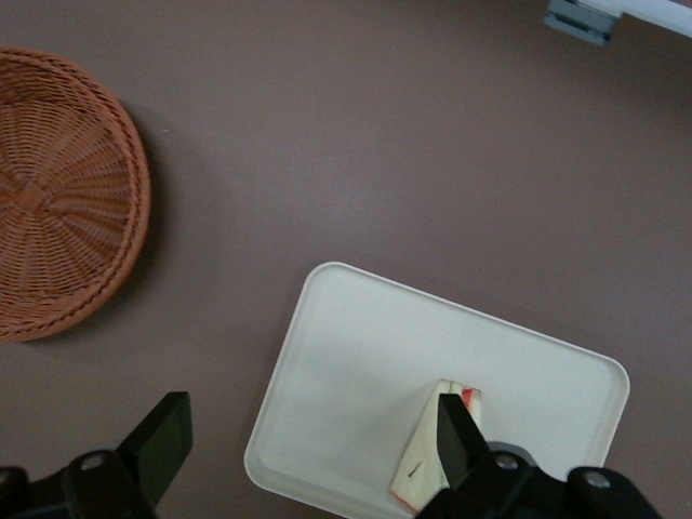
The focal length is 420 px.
**How much more forward travel do the fingers need to be level with the tray at pixel (356, 367)?**
29.1 cm

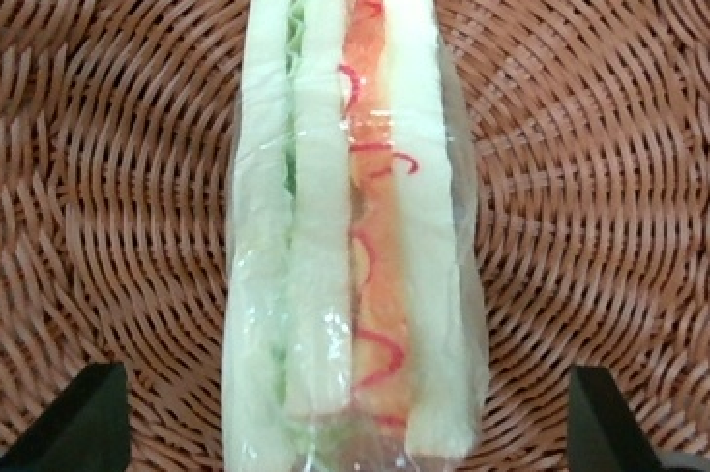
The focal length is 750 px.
**How much more forward travel do the fingers need to be level with the basket at pixel (695, 12)?**
7.9 cm

